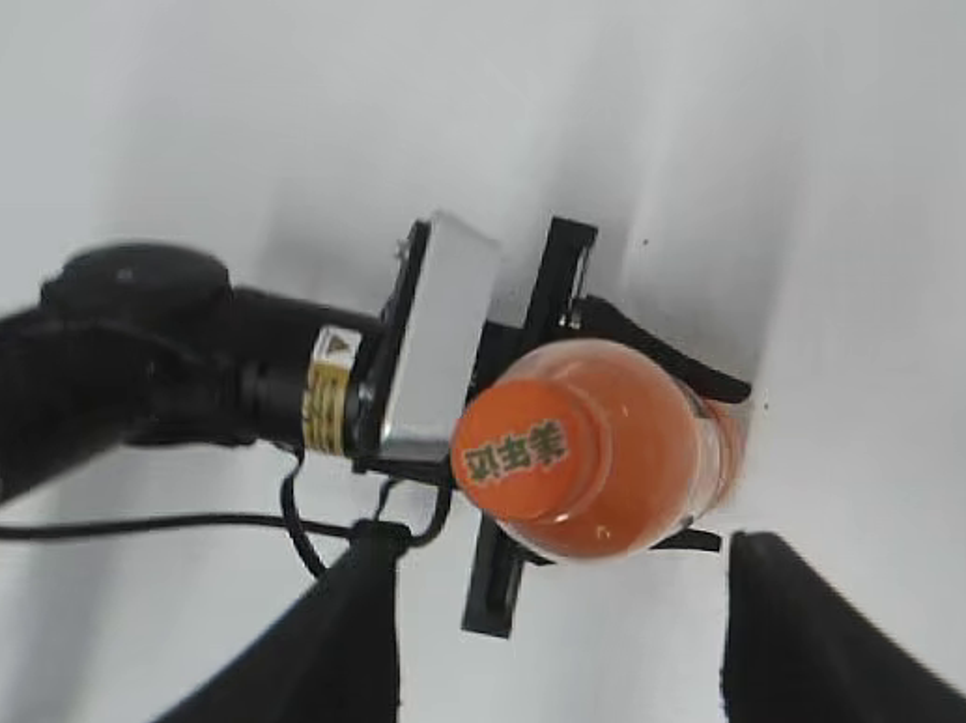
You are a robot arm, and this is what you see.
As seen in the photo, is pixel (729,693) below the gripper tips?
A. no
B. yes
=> B
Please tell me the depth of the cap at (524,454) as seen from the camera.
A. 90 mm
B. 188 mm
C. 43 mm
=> B
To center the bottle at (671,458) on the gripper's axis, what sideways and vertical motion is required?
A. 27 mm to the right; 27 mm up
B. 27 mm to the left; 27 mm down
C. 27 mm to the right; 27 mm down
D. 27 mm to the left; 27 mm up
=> C
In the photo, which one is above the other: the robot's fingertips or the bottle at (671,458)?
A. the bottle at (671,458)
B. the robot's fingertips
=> A
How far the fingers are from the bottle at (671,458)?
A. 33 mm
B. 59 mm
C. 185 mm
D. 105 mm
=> D
